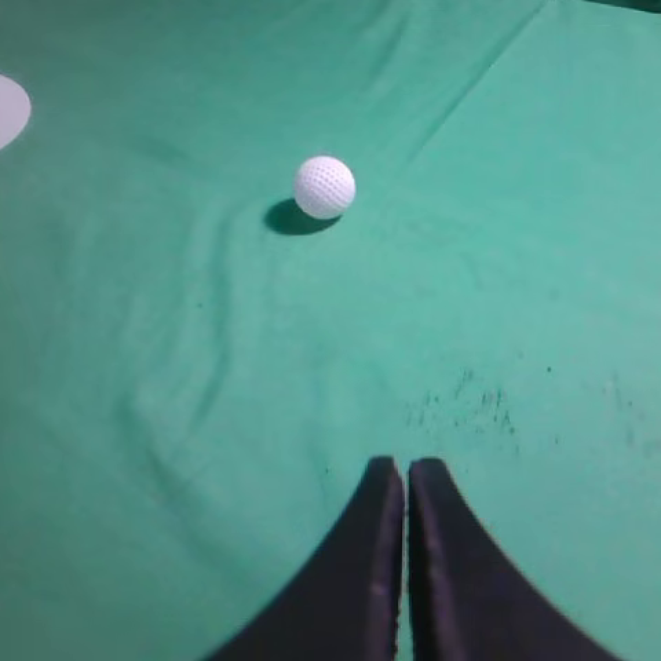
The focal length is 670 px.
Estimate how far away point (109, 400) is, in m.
0.367
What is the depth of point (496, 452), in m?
0.334
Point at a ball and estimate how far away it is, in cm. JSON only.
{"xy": [324, 182], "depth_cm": 42.9}
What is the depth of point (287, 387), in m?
0.367
